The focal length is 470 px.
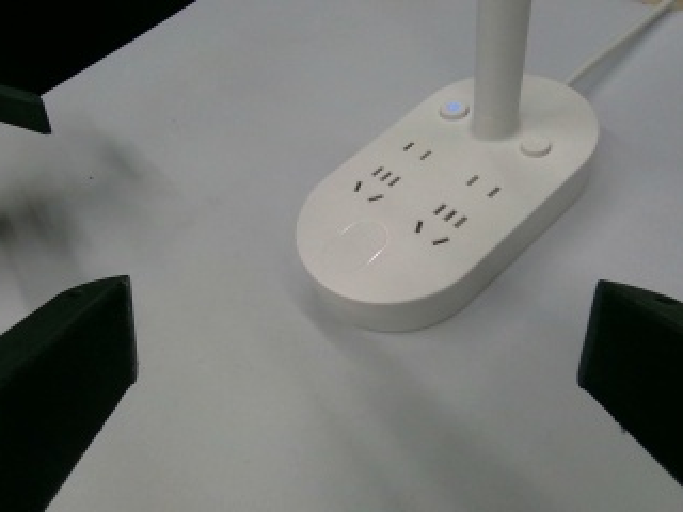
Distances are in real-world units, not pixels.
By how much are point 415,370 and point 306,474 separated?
0.068 m

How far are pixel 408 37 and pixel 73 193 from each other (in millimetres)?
296

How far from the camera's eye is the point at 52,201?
13.91 inches

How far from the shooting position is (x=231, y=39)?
44.2 centimetres

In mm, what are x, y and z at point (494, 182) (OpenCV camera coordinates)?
(75, -36, 235)

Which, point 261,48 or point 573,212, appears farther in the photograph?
point 261,48

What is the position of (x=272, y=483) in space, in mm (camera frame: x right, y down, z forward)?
(-31, 101, 203)

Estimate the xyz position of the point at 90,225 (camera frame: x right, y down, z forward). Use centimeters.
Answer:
(-18.4, -2.3, 32.8)

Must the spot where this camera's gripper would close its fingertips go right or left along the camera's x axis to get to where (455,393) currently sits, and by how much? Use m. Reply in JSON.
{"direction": "right", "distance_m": 0.049}

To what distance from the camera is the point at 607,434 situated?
18.9 centimetres

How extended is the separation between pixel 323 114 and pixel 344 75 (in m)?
0.046

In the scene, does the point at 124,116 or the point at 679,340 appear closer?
the point at 679,340

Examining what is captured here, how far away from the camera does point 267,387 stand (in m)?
0.229

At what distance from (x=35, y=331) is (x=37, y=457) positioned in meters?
0.018

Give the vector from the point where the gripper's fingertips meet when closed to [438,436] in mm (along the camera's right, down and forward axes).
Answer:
(40, 70, 88)

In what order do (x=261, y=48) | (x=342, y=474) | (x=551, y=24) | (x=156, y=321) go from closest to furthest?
1. (x=342, y=474)
2. (x=156, y=321)
3. (x=551, y=24)
4. (x=261, y=48)

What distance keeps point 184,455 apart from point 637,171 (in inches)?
10.86

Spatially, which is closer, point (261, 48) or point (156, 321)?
point (156, 321)

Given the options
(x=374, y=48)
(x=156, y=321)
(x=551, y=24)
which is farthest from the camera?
(x=374, y=48)

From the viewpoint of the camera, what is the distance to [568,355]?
0.210 metres

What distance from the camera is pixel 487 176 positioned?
23.8cm

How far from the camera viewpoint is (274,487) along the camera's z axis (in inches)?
7.94

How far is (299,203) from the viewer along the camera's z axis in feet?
0.971

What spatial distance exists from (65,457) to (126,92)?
17.12 inches

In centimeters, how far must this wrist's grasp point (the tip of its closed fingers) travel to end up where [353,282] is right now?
10.5

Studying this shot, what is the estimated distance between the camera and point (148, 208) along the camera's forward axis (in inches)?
12.83

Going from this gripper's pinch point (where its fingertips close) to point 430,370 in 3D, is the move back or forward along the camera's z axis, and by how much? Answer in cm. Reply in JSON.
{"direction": "forward", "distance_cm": 10.5}
